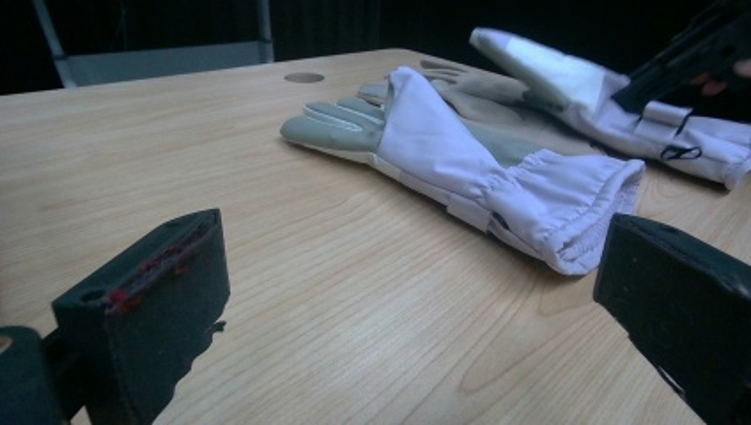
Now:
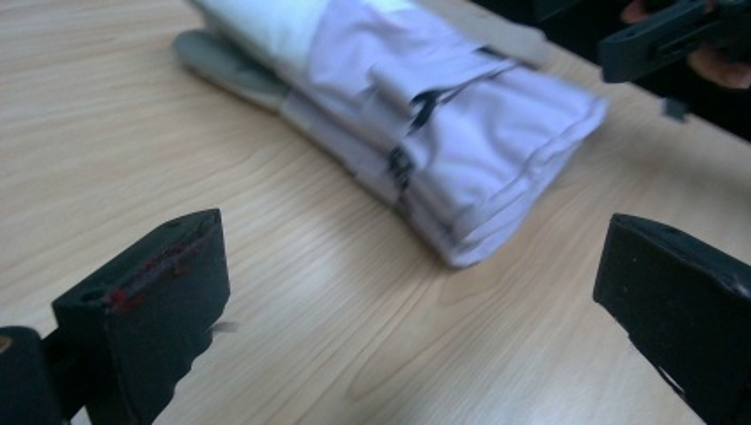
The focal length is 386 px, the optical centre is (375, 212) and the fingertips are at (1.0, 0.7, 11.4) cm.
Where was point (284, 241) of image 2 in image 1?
[384, 262]
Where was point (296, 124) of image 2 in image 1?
[387, 172]
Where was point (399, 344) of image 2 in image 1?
[505, 347]
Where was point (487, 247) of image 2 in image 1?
[587, 262]
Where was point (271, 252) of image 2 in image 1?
[374, 270]
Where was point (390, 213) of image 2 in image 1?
[481, 238]
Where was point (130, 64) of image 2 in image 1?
[246, 142]
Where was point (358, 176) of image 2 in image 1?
[449, 208]
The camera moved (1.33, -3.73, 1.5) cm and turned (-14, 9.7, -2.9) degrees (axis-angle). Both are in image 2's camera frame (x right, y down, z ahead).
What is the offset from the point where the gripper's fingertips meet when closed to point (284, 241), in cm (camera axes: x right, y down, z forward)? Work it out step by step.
Match in image 1: (384, 262)
Lens distortion: small
Corrected for the turn = (384, 262) rotated by (14, -9.7, 2.9) degrees = (318, 166)
Shift in y = 166 - 241 = -75 px
Pixels from centre = 166 - 212 = -46 px
Depth = (focal length * move down - pixels from centre * move ahead) / shift = (386 * (-3.73) - (-46) * 1.5) / (-75) = (-1439.78 - (-69)) / (-75) = -1370.78 / (-75) = 18.3 cm
Right of the camera = (x - centre x) * depth / focal length = (284 - 375) * 18.3 / 386 = -4.3 cm
Down from the camera = (y - centre y) * depth / focal length = (241 - 212) * 18.3 / 386 = 1.4 cm
From the fingertips = (right, down, depth) - fingertips = (-4.3, 1.4, 18.3) - (1.0, 0.7, 11.4) = (-5.3, 0.7, 6.9) cm
Between the fingers? no
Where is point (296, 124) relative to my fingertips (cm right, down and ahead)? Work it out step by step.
Match in image 1: (387, 172)
Lens distortion: small
Corrected for the turn = (387, 172) rotated by (14, -9.7, 2.9) degrees = (324, 70)
Shift in y = 70 - 124 = -54 px
Pixels from centre = 70 - 212 = -142 px
Depth = (focal length * move down - pixels from centre * move ahead) / shift = (386 * (-3.73) - (-142) * 1.5) / (-54) = (-1439.78 - (-213)) / (-54) = -1226.78 / (-54) = 22.7 cm
Right of the camera = (x - centre x) * depth / focal length = (296 - 375) * 22.7 / 386 = -4.6 cm
Down from the camera = (y - centre y) * depth / focal length = (124 - 212) * 22.7 / 386 = -5.2 cm
From the fingertips = (right, down, depth) - fingertips = (-4.6, -5.2, 22.7) - (1.0, 0.7, 11.4) = (-5.6, -5.9, 11.3) cm
Between the fingers? no
